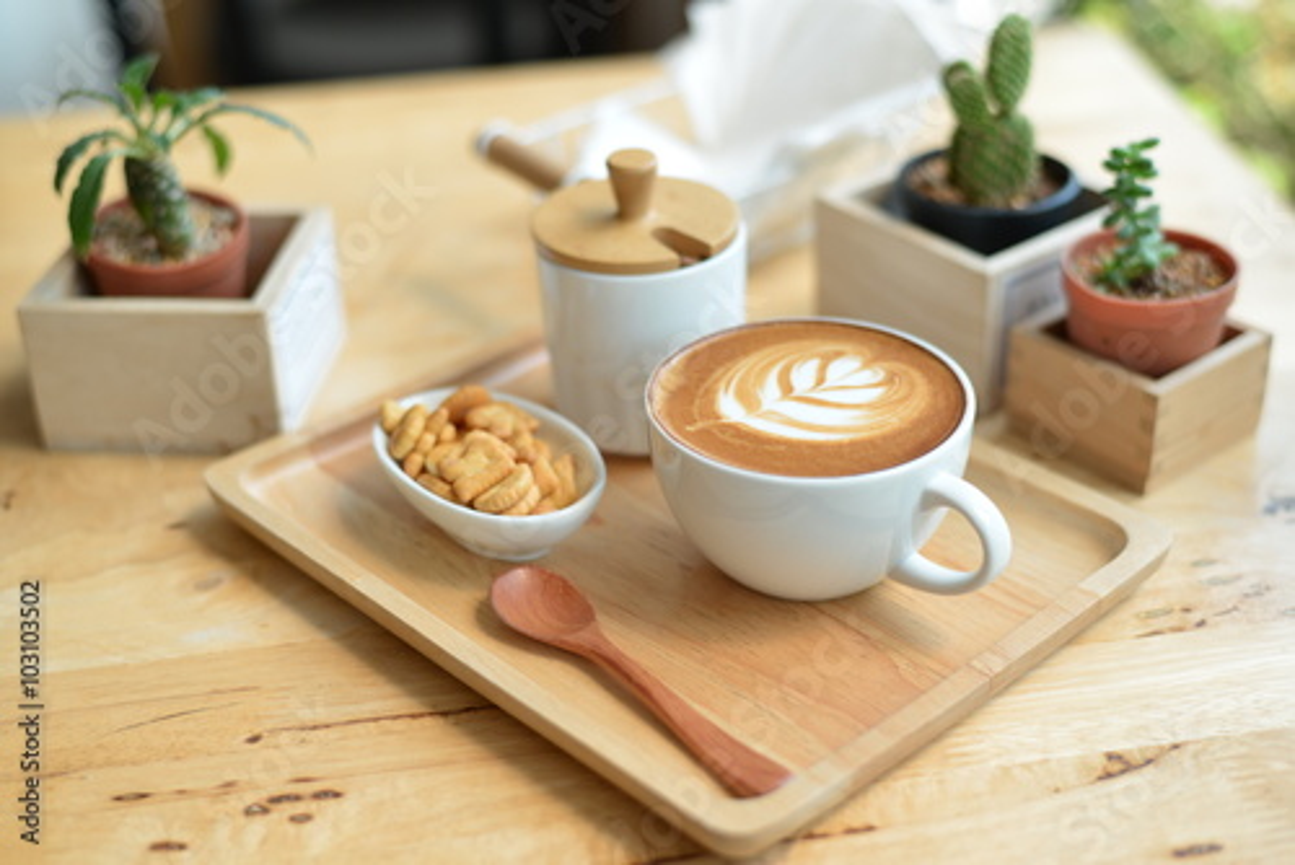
Camera-to-small wooden box at (187, 350) range in inches? Round it. 37
How far is the white ceramic sugar jar from me, looking through this camera in inches? Round it. 36
Q: distance between the small wooden box at (187, 350) and point (607, 262) in inches? Round it. 7
How far does the white coffee cup at (830, 511) lie from the point of view of this shot in inches? Round it. 31
